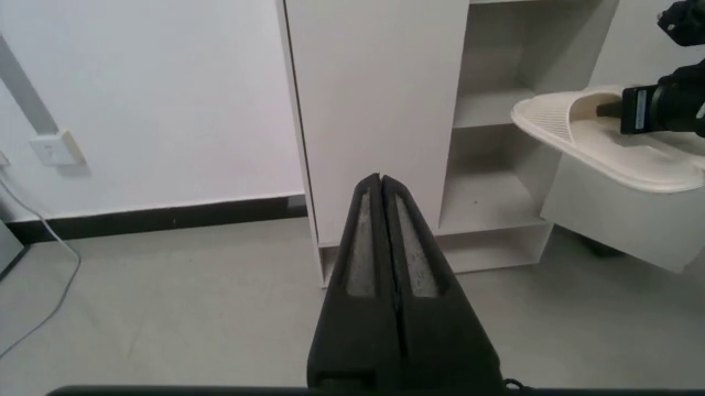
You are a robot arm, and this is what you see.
Along the optical axis, what's the offset from the surface at 596,121 to the surface at 579,34 (cm)?
The surface at 579,34 is farther by 16.1 centimetres.
Along the optical axis, what's the offset from the surface at 438,180 to the surface at 272,308 (cm)?
The surface at 272,308 is farther by 10.3 centimetres.
Along the optical axis, what's the offset from the surface at 629,99 to the surface at 253,24 (cm)?
The surface at 253,24 is farther by 30.5 centimetres.
How far apart are the surface at 253,24 and the surface at 154,156 in real space, point to point (cm)?
Best guess: 32.5 centimetres.
what is distance of the surface at 154,156 to the camera
Give it in cm.
70.7 centimetres or so.
Based on this photo, what's the distance between the surface at 272,308 and the surface at 579,34 (cm)?
Estimated: 63.8 centimetres.
For the log: distance between the surface at 629,99 and the surface at 438,180 (cm)?
I get 27.5 centimetres.
